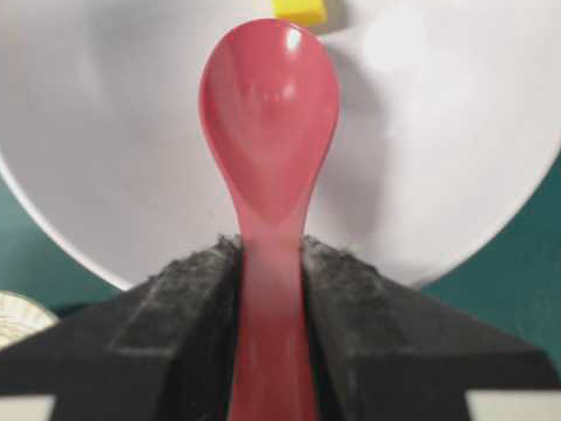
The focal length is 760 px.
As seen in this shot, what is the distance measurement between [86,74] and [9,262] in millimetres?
76

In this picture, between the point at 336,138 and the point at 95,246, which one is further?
the point at 336,138

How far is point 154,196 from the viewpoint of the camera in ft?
0.737

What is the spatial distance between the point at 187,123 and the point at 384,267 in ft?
0.276

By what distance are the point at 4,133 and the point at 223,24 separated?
0.082 metres

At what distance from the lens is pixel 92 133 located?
0.733 ft

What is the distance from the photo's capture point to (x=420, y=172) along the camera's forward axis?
22.1cm

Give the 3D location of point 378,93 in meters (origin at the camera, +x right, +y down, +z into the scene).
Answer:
(0.031, -0.037, 0.243)

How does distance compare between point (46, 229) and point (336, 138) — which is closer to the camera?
point (46, 229)

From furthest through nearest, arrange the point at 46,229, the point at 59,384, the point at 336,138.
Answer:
1. the point at 336,138
2. the point at 46,229
3. the point at 59,384

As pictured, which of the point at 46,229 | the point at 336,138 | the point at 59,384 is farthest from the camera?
the point at 336,138

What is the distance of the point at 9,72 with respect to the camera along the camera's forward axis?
0.204 m

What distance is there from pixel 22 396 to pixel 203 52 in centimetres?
18.2

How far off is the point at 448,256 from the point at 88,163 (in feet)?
0.339

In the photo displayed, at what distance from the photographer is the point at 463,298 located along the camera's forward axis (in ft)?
0.814

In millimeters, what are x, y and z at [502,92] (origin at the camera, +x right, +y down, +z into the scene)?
(60, -32, 207)

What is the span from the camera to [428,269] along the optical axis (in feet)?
0.610

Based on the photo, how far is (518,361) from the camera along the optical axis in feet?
0.275

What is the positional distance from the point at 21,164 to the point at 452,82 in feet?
0.408

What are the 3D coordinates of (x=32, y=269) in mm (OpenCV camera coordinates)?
(-84, 20, 260)

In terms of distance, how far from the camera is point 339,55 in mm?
246

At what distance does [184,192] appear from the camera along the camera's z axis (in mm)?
232

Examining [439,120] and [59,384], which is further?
[439,120]
